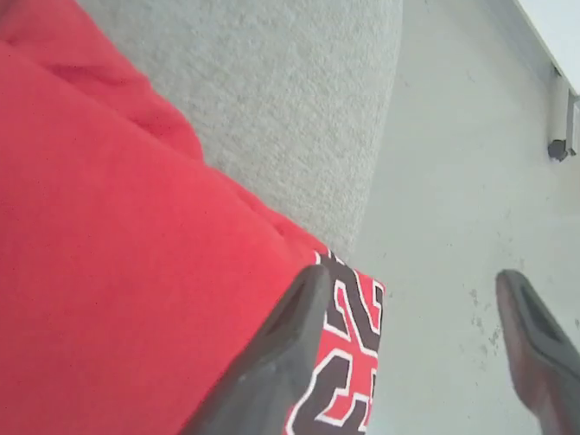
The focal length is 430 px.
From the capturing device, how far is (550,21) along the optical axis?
0.946m

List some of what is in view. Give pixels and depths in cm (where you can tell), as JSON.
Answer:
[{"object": "pale floor", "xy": [465, 188]}, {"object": "garment", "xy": [14, 233], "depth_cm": 10.6}]

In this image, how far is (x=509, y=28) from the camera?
3.455 feet

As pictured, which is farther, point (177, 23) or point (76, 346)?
point (177, 23)

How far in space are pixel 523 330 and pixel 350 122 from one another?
0.179 meters

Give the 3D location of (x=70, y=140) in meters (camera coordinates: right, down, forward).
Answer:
(-0.049, -0.018, 0.113)

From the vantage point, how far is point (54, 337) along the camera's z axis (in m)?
0.111

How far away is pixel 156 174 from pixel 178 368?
0.181ft

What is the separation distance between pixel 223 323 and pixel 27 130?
0.071 meters

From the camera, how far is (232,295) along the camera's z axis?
14.2 centimetres

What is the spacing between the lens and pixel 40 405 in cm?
10.9

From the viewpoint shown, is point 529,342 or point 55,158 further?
point 55,158

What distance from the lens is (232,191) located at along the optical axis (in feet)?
0.495

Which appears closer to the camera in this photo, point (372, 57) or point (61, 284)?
point (61, 284)

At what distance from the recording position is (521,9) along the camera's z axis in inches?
37.74

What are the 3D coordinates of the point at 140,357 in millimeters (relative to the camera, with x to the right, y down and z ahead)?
(-39, 37, 124)

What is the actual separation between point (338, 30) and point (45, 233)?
0.175 meters

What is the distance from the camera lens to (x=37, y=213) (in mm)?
108
